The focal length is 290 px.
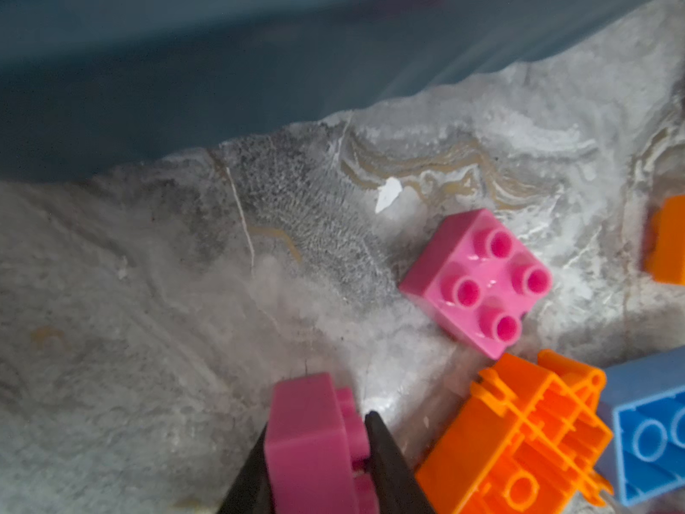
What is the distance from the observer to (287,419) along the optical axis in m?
0.07

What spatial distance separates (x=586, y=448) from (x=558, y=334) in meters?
0.04

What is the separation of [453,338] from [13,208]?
0.15 metres

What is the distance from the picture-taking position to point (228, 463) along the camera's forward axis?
91 millimetres

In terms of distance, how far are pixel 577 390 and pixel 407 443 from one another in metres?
0.06

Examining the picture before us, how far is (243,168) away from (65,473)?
0.10m

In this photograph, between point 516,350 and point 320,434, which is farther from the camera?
point 516,350

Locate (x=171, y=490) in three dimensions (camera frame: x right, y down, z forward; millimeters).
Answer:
(-56, 71, 87)

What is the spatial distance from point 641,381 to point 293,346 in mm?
125

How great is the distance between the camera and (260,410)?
93 mm

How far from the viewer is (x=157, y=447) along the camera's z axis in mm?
86

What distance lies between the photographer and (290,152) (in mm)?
94

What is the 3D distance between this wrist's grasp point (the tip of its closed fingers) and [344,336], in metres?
0.03

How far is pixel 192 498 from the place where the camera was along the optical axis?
0.291 feet

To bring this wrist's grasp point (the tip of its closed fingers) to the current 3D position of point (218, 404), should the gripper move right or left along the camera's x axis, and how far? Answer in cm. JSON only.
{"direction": "left", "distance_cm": 3.3}

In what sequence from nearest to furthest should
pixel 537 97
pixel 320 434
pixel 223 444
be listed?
1. pixel 320 434
2. pixel 223 444
3. pixel 537 97

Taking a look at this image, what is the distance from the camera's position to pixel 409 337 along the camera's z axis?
105mm

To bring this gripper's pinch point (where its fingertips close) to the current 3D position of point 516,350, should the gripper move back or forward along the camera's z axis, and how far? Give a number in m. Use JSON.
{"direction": "forward", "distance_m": 0.024}

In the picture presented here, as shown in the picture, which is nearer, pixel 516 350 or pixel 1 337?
pixel 1 337

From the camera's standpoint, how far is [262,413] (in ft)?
0.31

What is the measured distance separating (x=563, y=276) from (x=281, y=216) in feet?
0.37

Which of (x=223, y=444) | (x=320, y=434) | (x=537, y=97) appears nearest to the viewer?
(x=320, y=434)

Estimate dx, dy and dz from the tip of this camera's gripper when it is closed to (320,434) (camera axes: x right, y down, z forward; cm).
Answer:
(0.2, -1.4, -2.5)

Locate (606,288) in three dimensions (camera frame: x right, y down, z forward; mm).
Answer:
(107, 12, 124)

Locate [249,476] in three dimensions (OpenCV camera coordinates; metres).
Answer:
(-0.022, 0.049, 0.065)

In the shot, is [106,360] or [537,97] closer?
[106,360]

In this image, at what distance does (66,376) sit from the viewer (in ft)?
0.26
